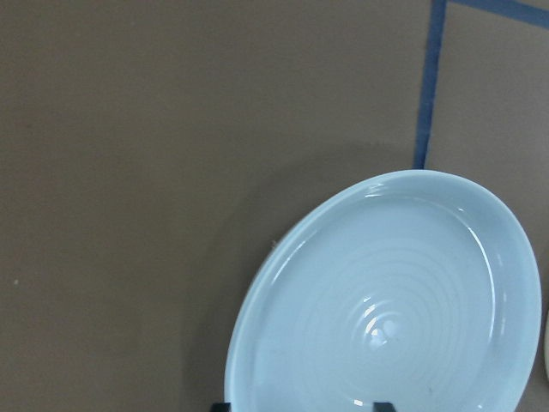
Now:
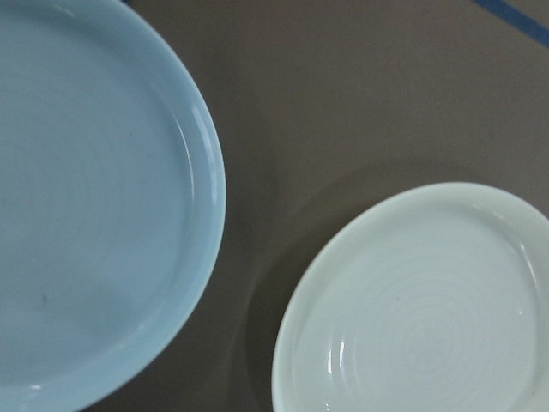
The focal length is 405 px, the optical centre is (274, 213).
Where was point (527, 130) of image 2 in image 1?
out of view
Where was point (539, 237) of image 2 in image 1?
out of view
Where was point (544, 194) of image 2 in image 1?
out of view
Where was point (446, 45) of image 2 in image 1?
out of view
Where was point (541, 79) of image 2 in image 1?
out of view
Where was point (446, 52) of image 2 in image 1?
out of view
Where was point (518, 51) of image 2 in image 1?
out of view
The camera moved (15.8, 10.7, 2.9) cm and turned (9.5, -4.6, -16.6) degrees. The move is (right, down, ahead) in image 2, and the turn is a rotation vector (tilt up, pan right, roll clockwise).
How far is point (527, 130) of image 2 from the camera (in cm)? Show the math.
In image 1: out of view, so can't triangulate
Depth by eye ≈ 27.5 cm
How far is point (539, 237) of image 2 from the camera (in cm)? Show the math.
In image 1: out of view, so can't triangulate
Depth by eye ≈ 27.0 cm
